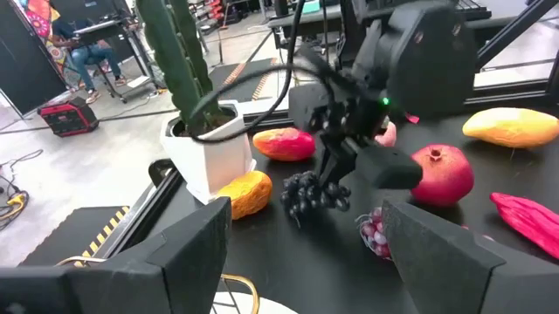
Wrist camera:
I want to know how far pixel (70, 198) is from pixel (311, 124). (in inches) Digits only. 97.6
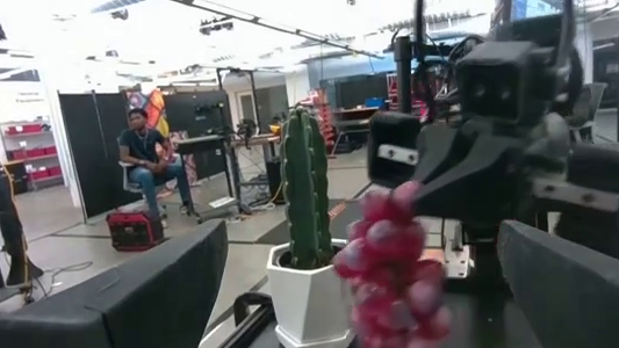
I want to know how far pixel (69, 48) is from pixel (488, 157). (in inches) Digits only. 229.1
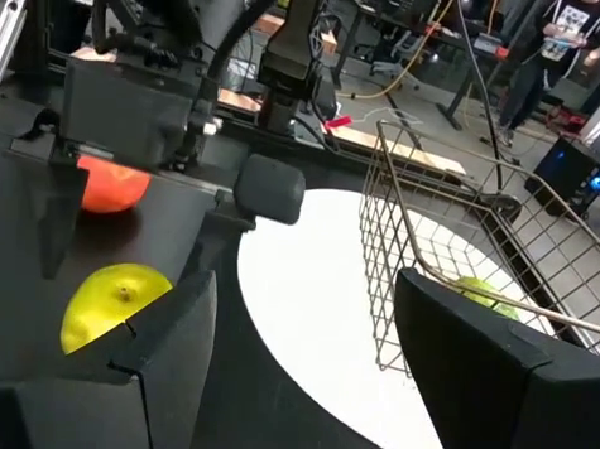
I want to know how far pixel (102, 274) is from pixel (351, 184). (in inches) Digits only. 16.3
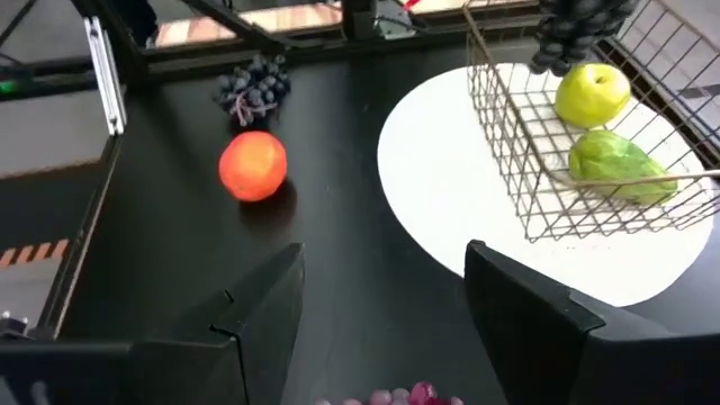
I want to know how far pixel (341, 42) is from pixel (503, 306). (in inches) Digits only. 22.1
